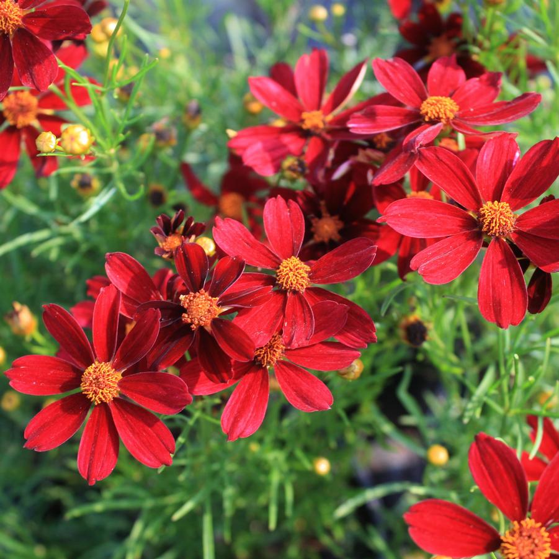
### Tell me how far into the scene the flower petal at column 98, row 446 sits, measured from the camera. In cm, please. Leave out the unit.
19.6

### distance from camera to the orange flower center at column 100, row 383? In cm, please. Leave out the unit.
19.9

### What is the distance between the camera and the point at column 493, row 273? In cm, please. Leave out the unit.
19.6

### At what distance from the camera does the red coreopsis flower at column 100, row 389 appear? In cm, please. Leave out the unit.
19.9

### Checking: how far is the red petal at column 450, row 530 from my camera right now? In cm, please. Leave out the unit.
19.8

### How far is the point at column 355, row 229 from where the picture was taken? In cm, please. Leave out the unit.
22.8

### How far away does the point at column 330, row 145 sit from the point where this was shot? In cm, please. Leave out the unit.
23.4

